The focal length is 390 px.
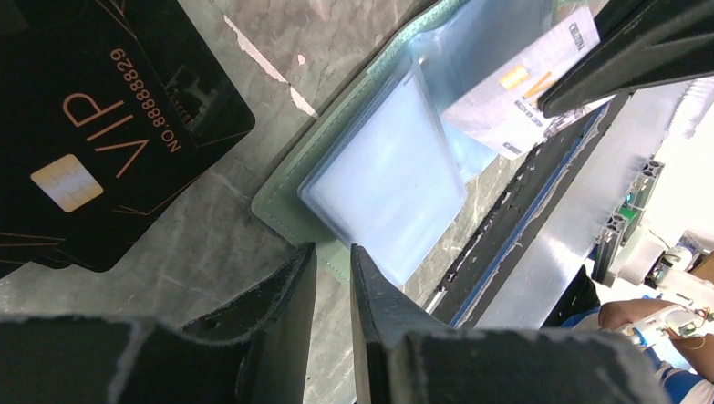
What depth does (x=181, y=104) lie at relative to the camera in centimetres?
8.8

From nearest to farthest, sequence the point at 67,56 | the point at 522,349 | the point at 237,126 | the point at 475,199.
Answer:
the point at 522,349 < the point at 67,56 < the point at 237,126 < the point at 475,199

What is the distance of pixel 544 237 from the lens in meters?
0.41

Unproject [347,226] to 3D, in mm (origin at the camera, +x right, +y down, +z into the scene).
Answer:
(-3, 9, 148)

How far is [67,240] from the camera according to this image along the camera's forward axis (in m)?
0.08

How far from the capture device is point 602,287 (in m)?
1.01

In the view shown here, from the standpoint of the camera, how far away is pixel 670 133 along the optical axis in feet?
2.29

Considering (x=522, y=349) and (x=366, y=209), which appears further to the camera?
(x=366, y=209)

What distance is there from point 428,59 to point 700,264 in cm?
251.4

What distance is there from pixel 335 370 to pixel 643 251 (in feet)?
3.13

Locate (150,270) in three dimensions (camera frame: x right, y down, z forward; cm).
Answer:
(-5.9, 1.9, 11.0)

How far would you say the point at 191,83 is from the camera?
88 millimetres

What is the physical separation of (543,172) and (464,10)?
206mm

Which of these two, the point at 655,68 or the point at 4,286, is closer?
the point at 4,286

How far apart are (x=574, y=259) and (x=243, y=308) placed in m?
0.65

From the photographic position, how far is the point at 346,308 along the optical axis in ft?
0.64

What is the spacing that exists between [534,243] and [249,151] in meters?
0.35

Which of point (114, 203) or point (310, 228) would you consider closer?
point (114, 203)

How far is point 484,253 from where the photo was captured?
30.1 cm

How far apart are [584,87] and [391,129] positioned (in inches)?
2.89

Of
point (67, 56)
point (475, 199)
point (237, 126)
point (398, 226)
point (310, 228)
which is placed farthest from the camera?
point (475, 199)

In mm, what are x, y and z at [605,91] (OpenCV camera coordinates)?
(97, -43, 154)

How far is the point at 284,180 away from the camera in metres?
0.13
